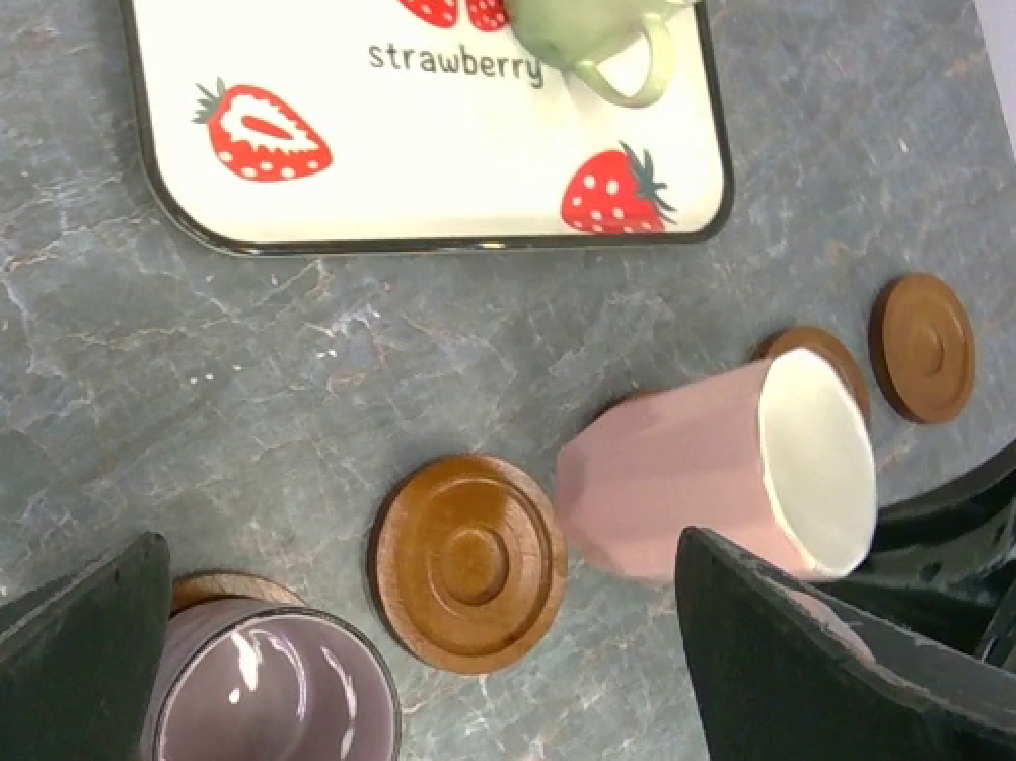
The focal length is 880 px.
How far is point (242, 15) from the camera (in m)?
0.411
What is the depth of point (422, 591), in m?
0.423
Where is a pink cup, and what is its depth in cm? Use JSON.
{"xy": [729, 455], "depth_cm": 30.7}
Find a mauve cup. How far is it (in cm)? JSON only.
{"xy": [274, 721], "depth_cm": 38.3}
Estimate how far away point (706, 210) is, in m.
0.533
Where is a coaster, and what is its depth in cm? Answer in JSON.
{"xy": [467, 548], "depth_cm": 44.0}
